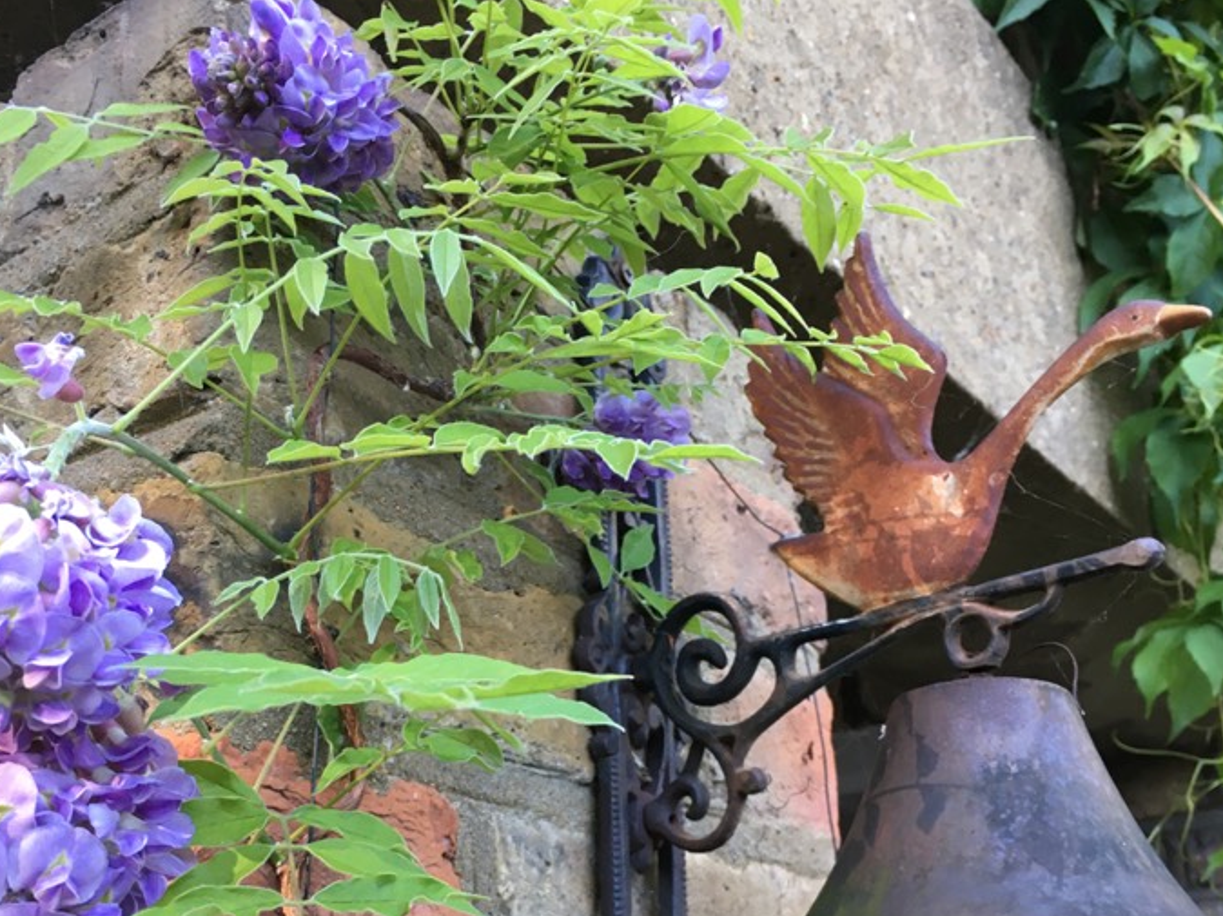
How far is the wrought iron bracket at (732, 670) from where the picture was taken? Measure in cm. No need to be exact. Approximately 72 cm.
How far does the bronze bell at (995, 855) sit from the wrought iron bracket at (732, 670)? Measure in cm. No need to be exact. Approximately 12 cm.
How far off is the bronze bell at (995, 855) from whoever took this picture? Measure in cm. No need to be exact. Approximately 64 cm.
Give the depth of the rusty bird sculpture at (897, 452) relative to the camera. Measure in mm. Approximately 703 mm.
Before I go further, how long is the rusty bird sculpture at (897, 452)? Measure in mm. Approximately 161 mm.
